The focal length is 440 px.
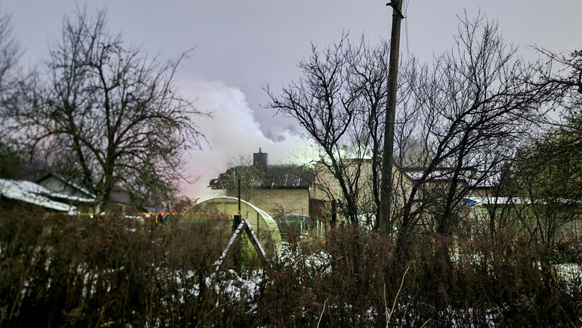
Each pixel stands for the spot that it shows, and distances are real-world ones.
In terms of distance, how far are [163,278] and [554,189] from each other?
660 centimetres

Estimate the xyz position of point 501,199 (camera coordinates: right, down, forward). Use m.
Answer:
(4.75, 0.79, 9.95)

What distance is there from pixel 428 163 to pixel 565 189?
2.14 m

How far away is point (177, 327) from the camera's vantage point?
10.8 ft

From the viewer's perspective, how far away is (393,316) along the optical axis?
4.05 m

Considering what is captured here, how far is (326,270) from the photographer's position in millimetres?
4320

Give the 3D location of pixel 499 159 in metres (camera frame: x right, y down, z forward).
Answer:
(3.56, -0.07, 7.52)

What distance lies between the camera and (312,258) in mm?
4363

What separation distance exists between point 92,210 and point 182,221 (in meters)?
0.71

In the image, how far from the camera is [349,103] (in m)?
8.26

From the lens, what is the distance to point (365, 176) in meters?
8.06

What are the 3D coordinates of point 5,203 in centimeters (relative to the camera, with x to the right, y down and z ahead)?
(-157, 21, 242)

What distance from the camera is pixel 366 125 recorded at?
8227 millimetres

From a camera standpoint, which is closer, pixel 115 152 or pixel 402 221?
pixel 115 152

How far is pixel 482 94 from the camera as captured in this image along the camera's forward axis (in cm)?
763

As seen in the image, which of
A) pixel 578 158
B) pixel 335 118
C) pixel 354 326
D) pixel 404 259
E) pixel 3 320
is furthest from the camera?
pixel 335 118

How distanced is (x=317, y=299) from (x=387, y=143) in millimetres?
3504

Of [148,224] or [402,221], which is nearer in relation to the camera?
[148,224]

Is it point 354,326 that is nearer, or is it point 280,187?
point 354,326

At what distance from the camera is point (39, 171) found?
2621mm

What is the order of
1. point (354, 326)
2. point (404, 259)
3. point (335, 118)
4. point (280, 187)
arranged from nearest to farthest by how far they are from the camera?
point (354, 326), point (404, 259), point (335, 118), point (280, 187)

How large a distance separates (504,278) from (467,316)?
486mm

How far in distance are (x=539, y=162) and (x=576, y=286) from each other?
119 inches
